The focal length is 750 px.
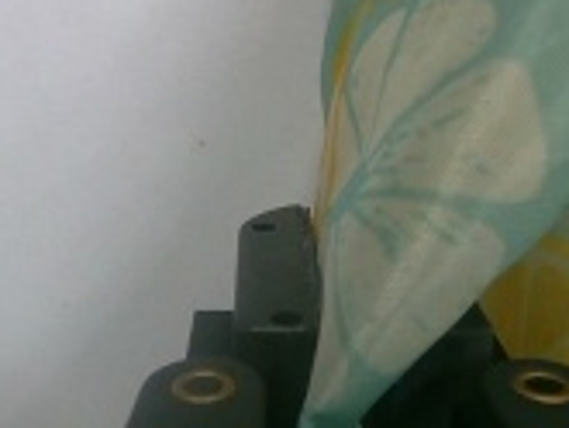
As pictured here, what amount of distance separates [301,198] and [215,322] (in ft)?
0.157

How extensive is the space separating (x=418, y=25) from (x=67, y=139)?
7.7 centimetres

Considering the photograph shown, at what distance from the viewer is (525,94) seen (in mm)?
71

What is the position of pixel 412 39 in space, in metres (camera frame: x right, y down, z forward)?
(0.013, -0.018, 0.081)

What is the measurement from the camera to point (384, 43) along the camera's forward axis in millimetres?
85

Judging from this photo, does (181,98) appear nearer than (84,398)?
No

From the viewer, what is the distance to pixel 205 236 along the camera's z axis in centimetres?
13.1

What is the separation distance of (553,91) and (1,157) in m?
0.097

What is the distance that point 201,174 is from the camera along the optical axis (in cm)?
13.6

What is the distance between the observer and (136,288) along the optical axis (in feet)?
0.415

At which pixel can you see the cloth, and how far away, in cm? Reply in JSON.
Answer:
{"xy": [412, 264], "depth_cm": 7.5}

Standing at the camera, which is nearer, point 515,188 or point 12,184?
point 515,188

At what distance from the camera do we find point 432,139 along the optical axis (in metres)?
0.076

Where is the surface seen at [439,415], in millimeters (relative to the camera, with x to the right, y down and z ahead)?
(17, 22, 79)

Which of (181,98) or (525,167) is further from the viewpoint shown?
(181,98)

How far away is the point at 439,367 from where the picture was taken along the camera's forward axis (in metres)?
0.080

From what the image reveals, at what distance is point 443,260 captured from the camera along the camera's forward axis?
75 millimetres

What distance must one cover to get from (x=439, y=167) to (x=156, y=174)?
0.235 feet
